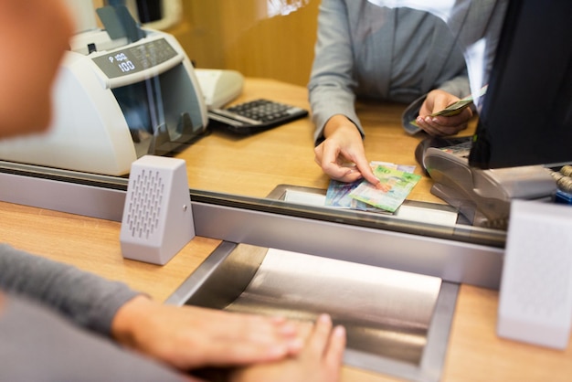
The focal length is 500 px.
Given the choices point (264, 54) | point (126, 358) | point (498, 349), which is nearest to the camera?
point (126, 358)

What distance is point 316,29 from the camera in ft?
3.62

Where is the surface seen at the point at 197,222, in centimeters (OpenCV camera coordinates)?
(-14, 5, 81)

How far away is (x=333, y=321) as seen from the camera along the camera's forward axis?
28.3 inches

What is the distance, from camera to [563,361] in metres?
0.54

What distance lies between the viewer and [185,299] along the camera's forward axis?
0.67 m

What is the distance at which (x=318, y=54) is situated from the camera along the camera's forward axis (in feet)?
3.86

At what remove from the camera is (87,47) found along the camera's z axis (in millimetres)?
895

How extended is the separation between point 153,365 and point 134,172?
352 millimetres

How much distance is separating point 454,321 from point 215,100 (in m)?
0.81

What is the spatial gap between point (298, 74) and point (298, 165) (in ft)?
1.27

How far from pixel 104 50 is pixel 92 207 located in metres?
0.30

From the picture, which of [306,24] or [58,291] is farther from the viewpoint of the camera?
[306,24]

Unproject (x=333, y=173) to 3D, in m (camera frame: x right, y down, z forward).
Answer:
(0.08, -0.03, 0.84)

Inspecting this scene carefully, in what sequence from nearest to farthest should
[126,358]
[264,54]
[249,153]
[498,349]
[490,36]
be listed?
[126,358] < [498,349] < [490,36] < [249,153] < [264,54]

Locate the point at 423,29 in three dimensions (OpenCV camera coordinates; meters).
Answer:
(0.27, -0.31, 0.96)

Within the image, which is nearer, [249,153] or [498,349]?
[498,349]

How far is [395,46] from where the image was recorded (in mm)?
1044

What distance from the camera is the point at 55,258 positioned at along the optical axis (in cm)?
76

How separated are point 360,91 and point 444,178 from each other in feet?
1.43

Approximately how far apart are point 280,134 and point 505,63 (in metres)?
0.56

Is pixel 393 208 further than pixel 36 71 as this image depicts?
Yes

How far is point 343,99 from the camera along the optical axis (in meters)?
1.11
